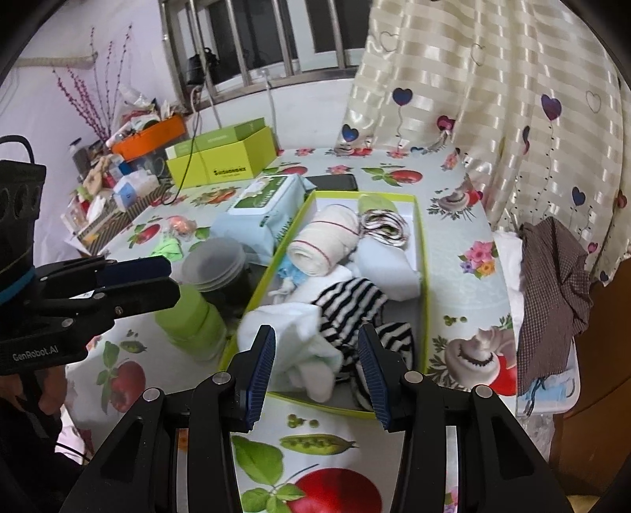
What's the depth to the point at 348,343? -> That's 0.171 m.
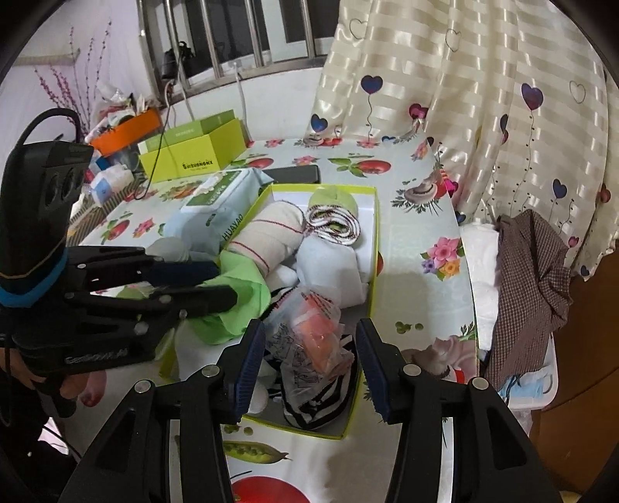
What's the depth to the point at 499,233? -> That's 0.398 m.
